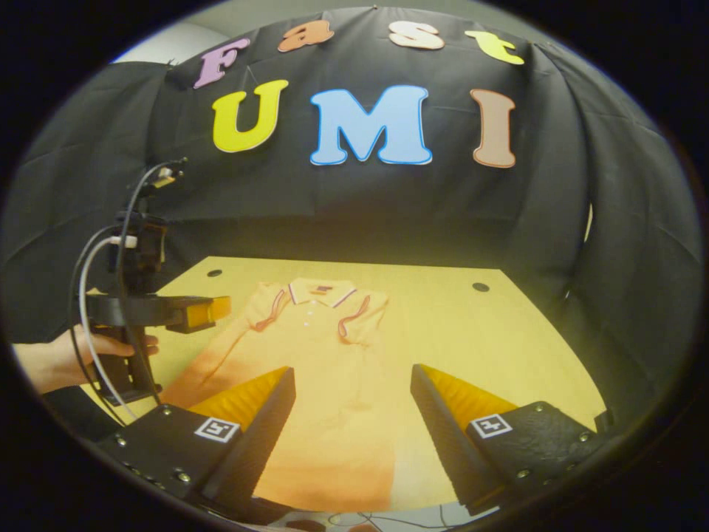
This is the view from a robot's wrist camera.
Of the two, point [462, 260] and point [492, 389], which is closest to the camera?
point [492, 389]
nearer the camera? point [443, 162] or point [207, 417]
point [207, 417]
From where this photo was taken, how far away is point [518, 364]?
33.9 centimeters
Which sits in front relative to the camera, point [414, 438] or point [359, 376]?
point [414, 438]
